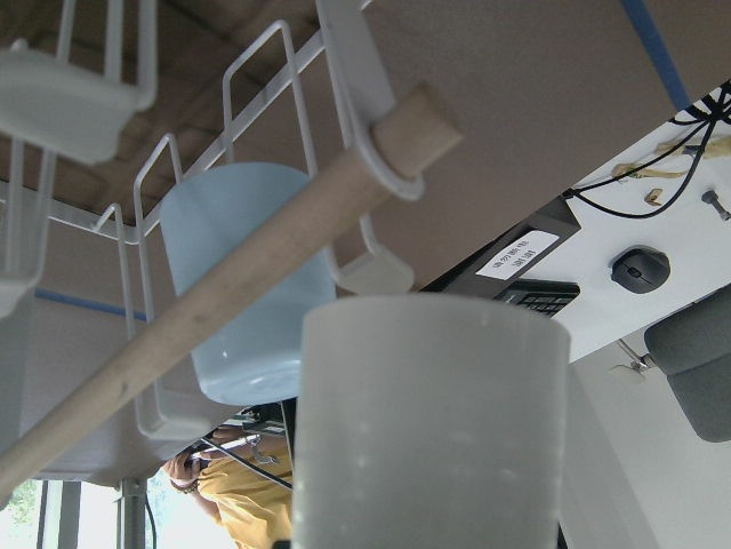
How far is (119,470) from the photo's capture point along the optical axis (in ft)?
2.287

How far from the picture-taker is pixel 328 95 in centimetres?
29.7

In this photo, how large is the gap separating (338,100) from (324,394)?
0.090 m

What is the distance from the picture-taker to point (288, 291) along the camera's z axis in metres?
0.195

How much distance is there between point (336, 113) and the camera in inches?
12.14

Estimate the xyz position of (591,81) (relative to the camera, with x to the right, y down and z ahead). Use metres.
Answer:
(0.142, -0.120, 0.333)

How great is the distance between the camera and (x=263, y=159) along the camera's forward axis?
0.323m

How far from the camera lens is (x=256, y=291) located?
12.8 centimetres

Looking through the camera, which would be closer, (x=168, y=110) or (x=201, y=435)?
(x=201, y=435)

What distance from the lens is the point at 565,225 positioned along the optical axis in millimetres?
533

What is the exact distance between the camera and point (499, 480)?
10.9cm

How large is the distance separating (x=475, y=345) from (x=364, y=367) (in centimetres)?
2.4

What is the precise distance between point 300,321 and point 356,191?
0.095m

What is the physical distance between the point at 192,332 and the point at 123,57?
180mm

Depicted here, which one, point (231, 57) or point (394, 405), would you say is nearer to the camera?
point (394, 405)

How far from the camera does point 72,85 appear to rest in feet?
0.304

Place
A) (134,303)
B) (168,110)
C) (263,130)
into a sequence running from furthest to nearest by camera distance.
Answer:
(134,303)
(263,130)
(168,110)

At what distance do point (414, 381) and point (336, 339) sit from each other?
0.022 metres

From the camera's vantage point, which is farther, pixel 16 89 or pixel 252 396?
pixel 252 396

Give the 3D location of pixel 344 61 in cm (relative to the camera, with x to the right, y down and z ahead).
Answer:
(-0.5, -4.6, 11.5)

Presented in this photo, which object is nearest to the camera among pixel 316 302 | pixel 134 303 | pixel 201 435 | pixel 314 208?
pixel 314 208

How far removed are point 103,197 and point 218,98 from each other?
0.101 m

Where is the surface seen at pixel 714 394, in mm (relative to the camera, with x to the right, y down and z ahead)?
(1143, 399, 1731)
